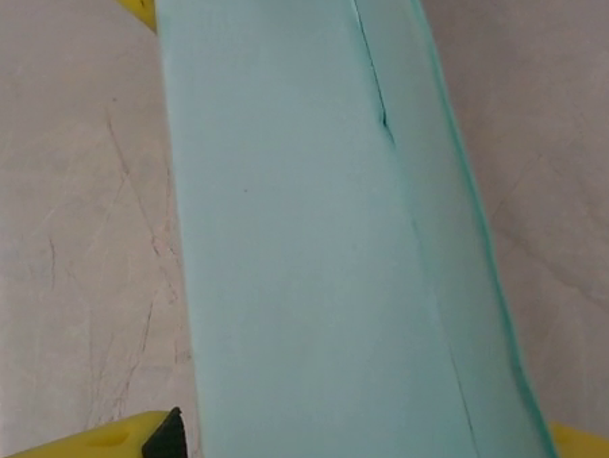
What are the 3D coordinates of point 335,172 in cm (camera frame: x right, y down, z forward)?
(0.5, -0.9, 8.9)

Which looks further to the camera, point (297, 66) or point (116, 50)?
point (116, 50)

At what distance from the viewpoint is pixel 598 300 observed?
20.2cm

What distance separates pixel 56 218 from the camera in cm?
19.1

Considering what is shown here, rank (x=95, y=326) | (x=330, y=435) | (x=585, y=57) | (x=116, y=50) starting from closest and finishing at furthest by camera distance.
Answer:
1. (x=330, y=435)
2. (x=95, y=326)
3. (x=116, y=50)
4. (x=585, y=57)

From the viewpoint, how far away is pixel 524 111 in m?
0.227

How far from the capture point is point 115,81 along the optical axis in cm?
21.1

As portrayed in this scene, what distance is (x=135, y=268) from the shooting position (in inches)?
7.39

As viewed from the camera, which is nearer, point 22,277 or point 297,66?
point 297,66

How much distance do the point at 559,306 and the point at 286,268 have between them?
0.156 meters

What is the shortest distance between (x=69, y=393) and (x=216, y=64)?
12.7 centimetres

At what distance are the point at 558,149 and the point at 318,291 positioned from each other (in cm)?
18.2

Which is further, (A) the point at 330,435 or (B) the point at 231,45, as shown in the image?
(B) the point at 231,45

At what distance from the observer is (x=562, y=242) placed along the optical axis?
209mm

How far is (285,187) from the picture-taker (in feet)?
0.288

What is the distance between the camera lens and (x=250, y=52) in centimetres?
9.8

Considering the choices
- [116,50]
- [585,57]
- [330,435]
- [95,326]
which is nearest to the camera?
[330,435]

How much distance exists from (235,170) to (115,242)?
117mm

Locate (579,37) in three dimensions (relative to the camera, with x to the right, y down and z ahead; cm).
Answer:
(12.9, -9.0, 24.5)

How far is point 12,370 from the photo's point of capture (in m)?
0.173

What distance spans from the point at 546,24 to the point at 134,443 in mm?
251

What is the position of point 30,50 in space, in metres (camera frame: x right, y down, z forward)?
(-0.108, -0.070, 0.212)

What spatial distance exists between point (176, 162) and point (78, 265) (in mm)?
114
